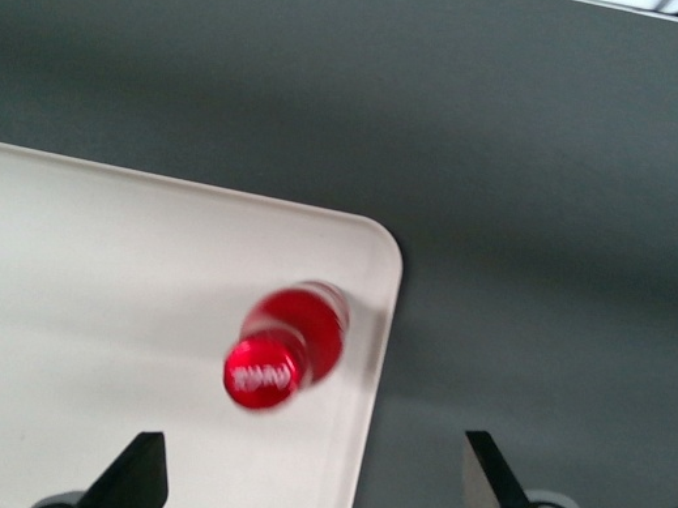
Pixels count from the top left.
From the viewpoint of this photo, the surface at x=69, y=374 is 356 millimeters away.
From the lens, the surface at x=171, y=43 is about 359 millimeters away.
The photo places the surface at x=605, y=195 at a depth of 352 millimeters.
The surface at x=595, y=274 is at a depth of 352 millimeters.
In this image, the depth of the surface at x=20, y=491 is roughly 355 millimeters.
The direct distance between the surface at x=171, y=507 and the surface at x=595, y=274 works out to 343 millimeters.
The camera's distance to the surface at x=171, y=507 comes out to 353 millimeters.
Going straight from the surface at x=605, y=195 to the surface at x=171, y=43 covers 324 millimeters.
